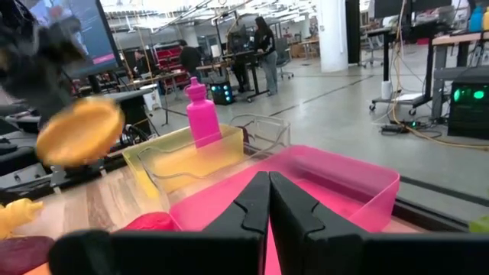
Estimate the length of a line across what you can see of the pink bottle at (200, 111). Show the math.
Real size ≈ 7.0 cm
Endpoints: (187, 114), (215, 108)
Size in the image = sqrt((215 - 187)^2 + (114 - 108)^2) = 29 px
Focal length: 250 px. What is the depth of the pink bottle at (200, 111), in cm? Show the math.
Depth = focal length * real size / size in the image = 250 * 7.0 / 29 = 60.3 cm
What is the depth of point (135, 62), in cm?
530.6
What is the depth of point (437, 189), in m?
1.65
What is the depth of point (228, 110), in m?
4.81
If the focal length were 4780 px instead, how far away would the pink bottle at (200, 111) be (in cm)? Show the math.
Depth = focal length * real size / size in the image = 4780 * 7.0 / 29 = 1153.8 cm
